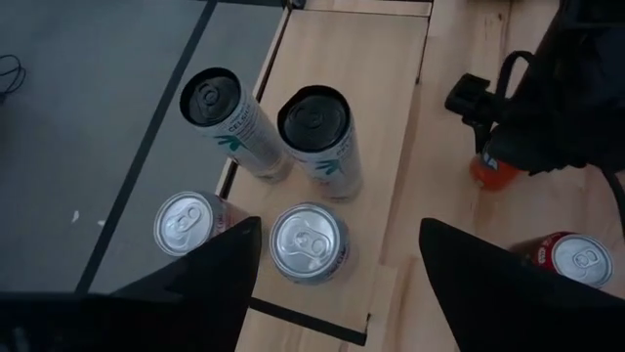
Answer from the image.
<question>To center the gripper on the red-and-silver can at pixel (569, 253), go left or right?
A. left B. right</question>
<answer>B.</answer>
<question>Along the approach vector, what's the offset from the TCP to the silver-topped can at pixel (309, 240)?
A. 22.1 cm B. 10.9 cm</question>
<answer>B.</answer>
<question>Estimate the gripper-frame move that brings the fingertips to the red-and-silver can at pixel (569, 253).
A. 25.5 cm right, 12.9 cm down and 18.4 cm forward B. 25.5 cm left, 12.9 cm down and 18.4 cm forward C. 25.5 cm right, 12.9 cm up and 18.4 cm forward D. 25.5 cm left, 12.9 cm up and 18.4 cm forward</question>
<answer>A.</answer>
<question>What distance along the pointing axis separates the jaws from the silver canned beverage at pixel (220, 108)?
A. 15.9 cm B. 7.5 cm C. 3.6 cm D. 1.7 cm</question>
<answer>A.</answer>
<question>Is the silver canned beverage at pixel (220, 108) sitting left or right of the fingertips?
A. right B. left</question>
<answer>B.</answer>
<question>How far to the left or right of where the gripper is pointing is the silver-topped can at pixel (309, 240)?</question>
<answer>1.5 cm left</answer>
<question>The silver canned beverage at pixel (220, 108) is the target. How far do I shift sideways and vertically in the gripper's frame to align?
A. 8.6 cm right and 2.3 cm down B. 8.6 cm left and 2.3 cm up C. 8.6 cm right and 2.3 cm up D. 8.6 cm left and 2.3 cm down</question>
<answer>B.</answer>
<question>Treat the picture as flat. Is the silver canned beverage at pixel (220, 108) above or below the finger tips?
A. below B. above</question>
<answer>B.</answer>
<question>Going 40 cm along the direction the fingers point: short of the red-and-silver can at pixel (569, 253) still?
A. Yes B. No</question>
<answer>B.</answer>
